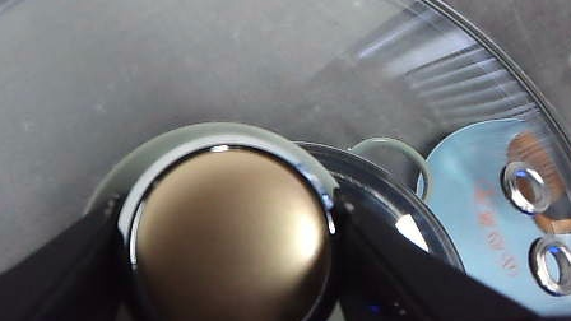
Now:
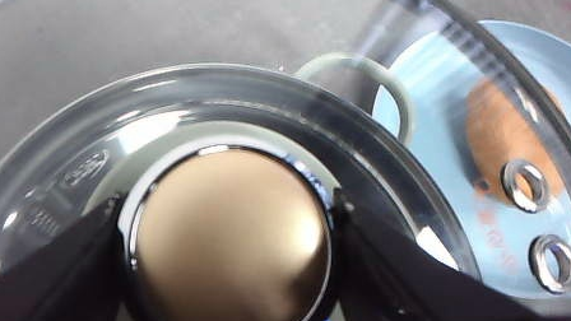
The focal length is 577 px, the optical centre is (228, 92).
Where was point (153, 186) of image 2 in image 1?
moved
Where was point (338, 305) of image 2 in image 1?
on the gripper
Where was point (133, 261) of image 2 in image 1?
moved
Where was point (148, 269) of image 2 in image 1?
moved
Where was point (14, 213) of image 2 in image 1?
hidden
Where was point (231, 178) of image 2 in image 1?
moved
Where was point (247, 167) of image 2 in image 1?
moved
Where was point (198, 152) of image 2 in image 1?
moved
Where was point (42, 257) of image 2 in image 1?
on the gripper
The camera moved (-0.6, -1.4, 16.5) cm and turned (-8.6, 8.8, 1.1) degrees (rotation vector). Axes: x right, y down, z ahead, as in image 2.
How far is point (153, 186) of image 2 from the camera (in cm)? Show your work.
Same point in image 1: it moved, so can't triangulate
Depth ≈ 11.0 cm
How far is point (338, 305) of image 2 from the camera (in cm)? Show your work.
Same point in image 1: it moves with the camera, so can't triangulate
Depth ≈ 11.6 cm
